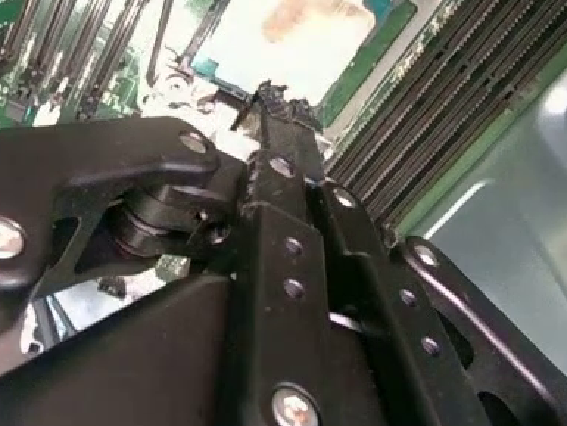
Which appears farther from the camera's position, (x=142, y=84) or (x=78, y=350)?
(x=142, y=84)

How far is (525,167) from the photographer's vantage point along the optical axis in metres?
0.208

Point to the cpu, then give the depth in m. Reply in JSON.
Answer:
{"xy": [284, 18], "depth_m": 0.177}

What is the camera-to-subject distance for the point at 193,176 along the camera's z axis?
10.7cm

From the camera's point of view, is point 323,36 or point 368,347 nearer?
point 368,347

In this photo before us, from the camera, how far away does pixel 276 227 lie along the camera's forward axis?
0.313 ft

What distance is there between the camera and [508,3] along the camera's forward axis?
0.183 m

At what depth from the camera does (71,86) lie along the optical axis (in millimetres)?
190

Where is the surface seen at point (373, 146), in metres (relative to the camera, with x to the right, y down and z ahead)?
(0.033, -0.025, 0.219)

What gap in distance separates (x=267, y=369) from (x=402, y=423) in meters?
0.023

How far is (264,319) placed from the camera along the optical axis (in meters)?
0.075

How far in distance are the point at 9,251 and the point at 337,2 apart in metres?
0.138

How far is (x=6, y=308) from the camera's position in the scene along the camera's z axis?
2.60 inches

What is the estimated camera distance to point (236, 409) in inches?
2.46

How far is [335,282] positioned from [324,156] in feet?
0.361

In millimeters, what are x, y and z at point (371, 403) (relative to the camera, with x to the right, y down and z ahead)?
(12, 25, 82)

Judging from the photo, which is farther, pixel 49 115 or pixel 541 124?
pixel 541 124
